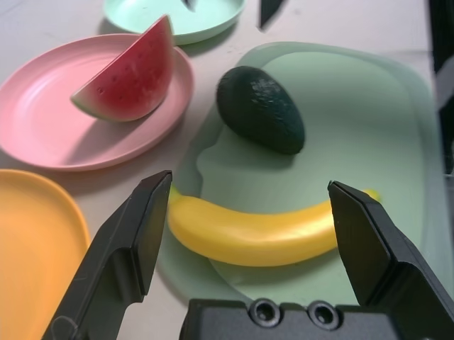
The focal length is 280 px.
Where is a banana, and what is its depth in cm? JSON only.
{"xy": [225, 235], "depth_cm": 18.0}
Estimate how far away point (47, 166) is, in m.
0.234
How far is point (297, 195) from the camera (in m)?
0.233
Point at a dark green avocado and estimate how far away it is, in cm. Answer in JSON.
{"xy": [256, 106], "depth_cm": 22.9}
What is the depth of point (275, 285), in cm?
19.4
